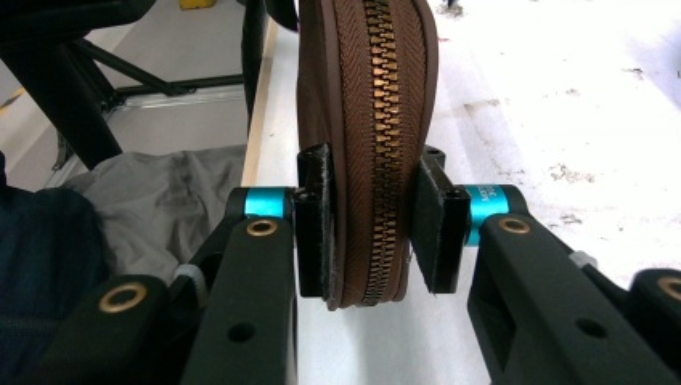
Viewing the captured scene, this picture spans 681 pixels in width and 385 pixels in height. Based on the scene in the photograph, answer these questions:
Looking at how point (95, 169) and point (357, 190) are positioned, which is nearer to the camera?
point (357, 190)

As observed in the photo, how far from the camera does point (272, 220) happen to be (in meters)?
0.079

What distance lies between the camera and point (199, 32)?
1.923m

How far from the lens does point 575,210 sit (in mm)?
172

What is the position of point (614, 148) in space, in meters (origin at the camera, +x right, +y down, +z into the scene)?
(0.154, -0.025, 0.195)

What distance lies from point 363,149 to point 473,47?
237 millimetres

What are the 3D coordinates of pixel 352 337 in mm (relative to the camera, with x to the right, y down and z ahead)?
(5, 62, 148)

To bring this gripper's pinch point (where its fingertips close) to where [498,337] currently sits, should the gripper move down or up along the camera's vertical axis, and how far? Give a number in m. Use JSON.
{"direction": "down", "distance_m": 0.024}

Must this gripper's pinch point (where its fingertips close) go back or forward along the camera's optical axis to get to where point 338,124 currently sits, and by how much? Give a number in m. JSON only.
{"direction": "back", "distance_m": 0.022}

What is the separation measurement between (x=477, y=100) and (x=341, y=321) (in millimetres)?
173

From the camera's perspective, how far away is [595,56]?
0.822 feet

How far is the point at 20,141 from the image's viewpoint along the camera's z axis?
1393mm

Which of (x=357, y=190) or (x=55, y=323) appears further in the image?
(x=55, y=323)

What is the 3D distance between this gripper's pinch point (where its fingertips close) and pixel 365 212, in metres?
0.015

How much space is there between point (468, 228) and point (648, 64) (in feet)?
0.835

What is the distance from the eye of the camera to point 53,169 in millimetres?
1329

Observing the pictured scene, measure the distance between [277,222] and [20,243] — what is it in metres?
0.268

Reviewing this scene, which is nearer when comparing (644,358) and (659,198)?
(644,358)

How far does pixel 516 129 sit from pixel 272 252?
19.7 centimetres

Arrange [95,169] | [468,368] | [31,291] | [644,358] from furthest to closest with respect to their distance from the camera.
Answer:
[95,169], [31,291], [468,368], [644,358]

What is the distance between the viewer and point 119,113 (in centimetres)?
154.2

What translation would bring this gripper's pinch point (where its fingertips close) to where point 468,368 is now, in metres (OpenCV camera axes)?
(0.041, 0.062, 0.022)

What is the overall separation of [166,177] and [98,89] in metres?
1.544

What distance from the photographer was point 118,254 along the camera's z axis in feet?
0.946

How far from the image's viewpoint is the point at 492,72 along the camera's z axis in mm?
253

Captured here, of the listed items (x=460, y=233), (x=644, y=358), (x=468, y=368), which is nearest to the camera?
(x=644, y=358)

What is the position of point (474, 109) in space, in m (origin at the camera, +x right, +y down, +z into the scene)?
(0.089, -0.054, 0.230)
